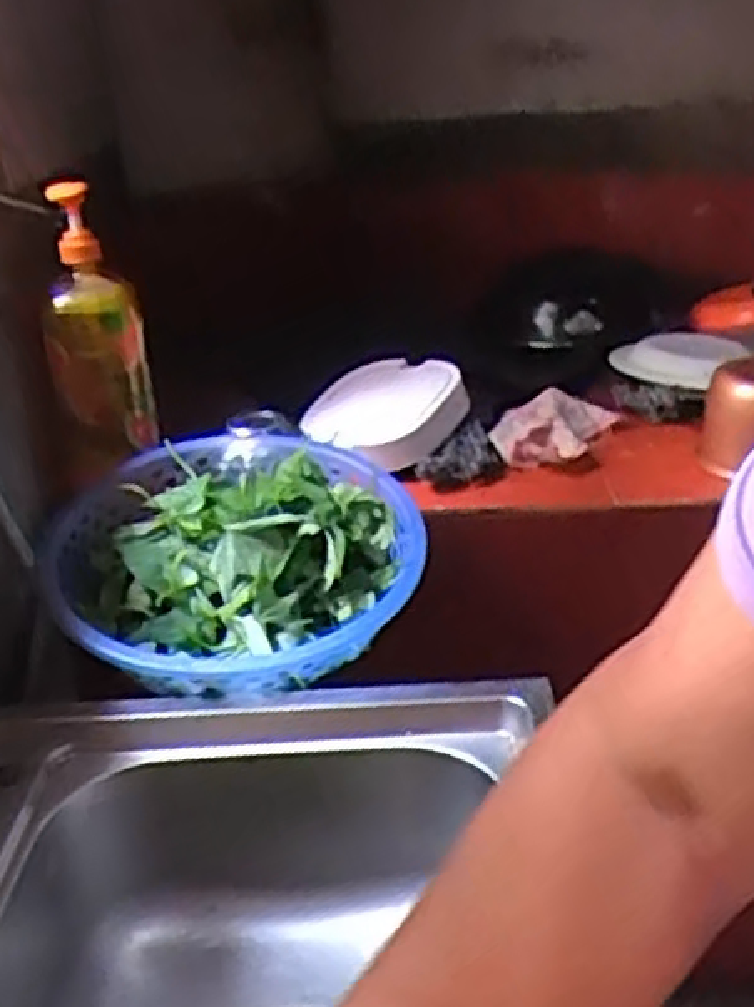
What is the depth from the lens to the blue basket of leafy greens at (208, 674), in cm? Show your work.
Edge pixels: (35, 563), (427, 563)
Real size across the line of sight: about 33.4 cm
Apparent size = 427 - 35 = 392 px
Focal length: about 1050 px
Distance from the camera = focal length * real size / apparent size = 1050 * 33.4 / 392 = 89.5 cm
